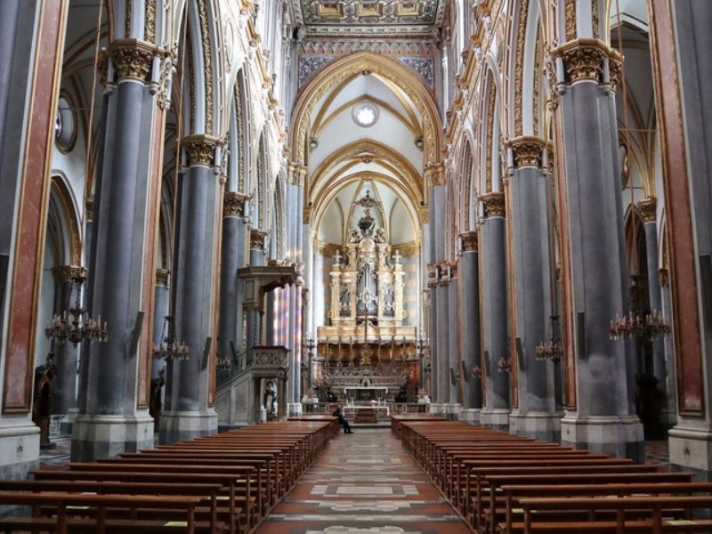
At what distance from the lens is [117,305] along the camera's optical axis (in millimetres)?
10926

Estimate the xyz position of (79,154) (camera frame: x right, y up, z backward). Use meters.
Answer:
(-8.56, 3.49, -23.57)

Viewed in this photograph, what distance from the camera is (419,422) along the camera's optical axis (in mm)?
20967

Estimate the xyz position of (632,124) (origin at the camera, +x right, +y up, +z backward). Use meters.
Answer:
(8.47, 4.38, -23.30)

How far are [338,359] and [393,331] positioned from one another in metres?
3.87

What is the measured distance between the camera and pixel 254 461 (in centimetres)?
746

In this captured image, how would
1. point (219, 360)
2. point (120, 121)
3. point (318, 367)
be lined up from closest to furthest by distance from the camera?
point (120, 121)
point (219, 360)
point (318, 367)

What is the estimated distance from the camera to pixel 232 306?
20832mm

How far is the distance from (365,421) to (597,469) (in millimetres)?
26284

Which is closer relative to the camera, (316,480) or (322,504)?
(322,504)

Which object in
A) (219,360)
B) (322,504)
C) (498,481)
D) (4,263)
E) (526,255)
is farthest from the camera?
(219,360)

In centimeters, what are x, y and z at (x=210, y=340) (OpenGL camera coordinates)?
(-297, -150, -1555)

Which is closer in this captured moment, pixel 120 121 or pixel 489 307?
pixel 120 121

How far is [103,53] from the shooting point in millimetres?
12067

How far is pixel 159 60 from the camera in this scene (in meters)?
12.0

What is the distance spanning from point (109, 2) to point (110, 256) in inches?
155

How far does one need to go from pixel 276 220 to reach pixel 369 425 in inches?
373

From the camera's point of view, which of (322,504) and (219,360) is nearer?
(322,504)

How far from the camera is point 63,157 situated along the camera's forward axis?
2262cm

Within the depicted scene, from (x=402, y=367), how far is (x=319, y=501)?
112ft

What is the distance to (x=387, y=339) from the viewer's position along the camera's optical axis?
44873 mm

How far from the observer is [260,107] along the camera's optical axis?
79.1 ft

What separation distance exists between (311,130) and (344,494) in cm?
2918
